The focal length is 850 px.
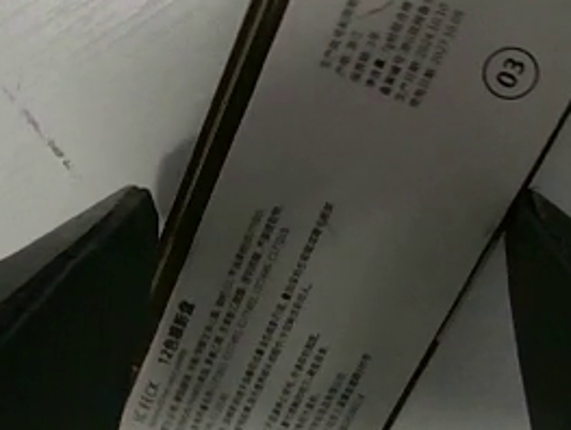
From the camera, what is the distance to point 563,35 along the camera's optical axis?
0.124 metres

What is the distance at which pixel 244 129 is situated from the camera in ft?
0.450

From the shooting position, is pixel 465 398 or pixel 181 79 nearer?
pixel 181 79

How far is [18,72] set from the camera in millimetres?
151

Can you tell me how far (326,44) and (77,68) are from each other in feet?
0.153

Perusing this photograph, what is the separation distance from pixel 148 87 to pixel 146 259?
29 millimetres

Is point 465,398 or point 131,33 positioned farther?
point 465,398

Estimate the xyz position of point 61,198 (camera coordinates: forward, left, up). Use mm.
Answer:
(162, 41, 3)

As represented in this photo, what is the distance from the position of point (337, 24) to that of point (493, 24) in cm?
2.4

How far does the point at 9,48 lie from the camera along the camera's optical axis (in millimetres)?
150

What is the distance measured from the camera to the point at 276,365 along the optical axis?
6.09 inches

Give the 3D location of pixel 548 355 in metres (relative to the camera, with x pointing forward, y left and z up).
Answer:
(0.117, -0.036, -0.019)

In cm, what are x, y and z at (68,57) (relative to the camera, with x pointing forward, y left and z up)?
(14.8, 3.7, 2.7)

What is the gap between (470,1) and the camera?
123mm

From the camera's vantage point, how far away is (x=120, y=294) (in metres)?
0.133

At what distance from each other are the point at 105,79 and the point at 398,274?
0.061 metres

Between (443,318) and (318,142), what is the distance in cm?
4.0

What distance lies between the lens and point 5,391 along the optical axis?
93mm

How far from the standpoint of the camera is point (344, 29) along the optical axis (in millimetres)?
128

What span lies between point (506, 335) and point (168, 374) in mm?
62
